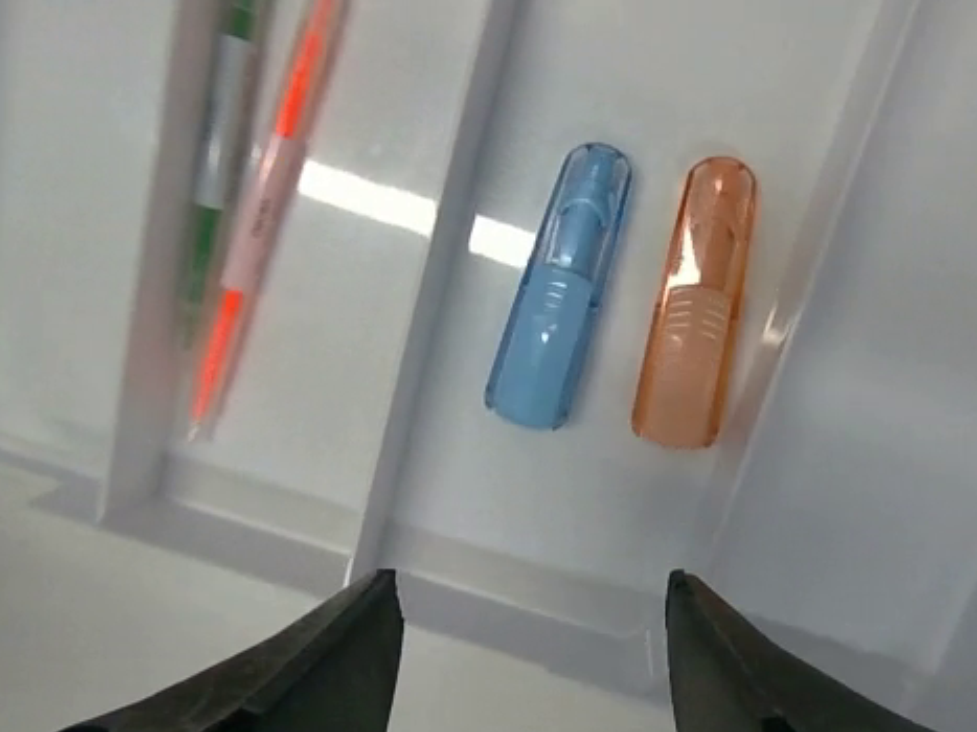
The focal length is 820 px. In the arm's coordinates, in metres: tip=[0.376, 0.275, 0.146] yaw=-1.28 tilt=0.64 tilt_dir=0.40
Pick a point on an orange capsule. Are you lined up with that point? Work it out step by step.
Orange capsule: pixel (691, 346)
Where the gripper would land, going straight down: (576, 457)
Gap right in the picture ≈ 0.034 m
Gap up in the picture ≈ 0.037 m
Picture right, in the arm's axes = (cos(yaw), sin(yaw)) = (cos(-1.28), sin(-1.28)) = (0.287, -0.958)
Picture up, in the arm's axes = (-sin(yaw), cos(yaw)) = (0.958, 0.287)
Move = gap right * picture right + gap up * picture up = 0.034 * (0.287, -0.958) + 0.037 * (0.958, 0.287) = (0.045, -0.022) m
New position = tip + move = (0.376, 0.275) + (0.045, -0.022) = (0.421, 0.253) m
Distance to move = sqrt(0.045^2 + (-0.022)^2) = 0.050 m
Lined up (within 0.02 m)? 0.050 >= 0.02, so no
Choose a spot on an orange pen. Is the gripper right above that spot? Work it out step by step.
Orange pen: pixel (285, 151)
Where the gripper would land, going straight down: (576, 457)
Gap right in the picture ≈ -0.087 m
Gap up in the picture ≈ 0.093 m
Picture right, in the arm's axes = (cos(yaw), sin(yaw)) = (cos(-1.28), sin(-1.28)) = (0.287, -0.958)
Picture up, in the arm's axes = (-sin(yaw), cos(yaw)) = (0.958, 0.287)
Move = gap right * picture right + gap up * picture up = -0.087 * (0.287, -0.958) + 0.093 * (0.958, 0.287) = (0.064, 0.110) m
New position = tip + move = (0.376, 0.275) + (0.064, 0.110) = (0.440, 0.385) m
Distance to move = sqrt(0.064^2 + 0.110^2) = 0.127 m
Lined up (within 0.02 m)? 0.127 >= 0.02, so no
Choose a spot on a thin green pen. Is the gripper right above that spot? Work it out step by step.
Thin green pen: pixel (235, 57)
Where the gripper would land, going straight down: (576, 457)
Gap right in the picture ≈ -0.099 m
Gap up in the picture ≈ 0.118 m
Picture right, in the arm's axes = (cos(yaw), sin(yaw)) = (cos(-1.28), sin(-1.28)) = (0.287, -0.958)
Picture up, in the arm's axes = (-sin(yaw), cos(yaw)) = (0.958, 0.287)
Move = gap right * picture right + gap up * picture up = -0.099 * (0.287, -0.958) + 0.118 * (0.958, 0.287) = (0.085, 0.129) m
New position = tip + move = (0.376, 0.275) + (0.085, 0.129) = (0.461, 0.404) m
Distance to move = sqrt(0.085^2 + 0.129^2) = 0.154 m
Lined up (within 0.02 m)? 0.154 >= 0.02, so no
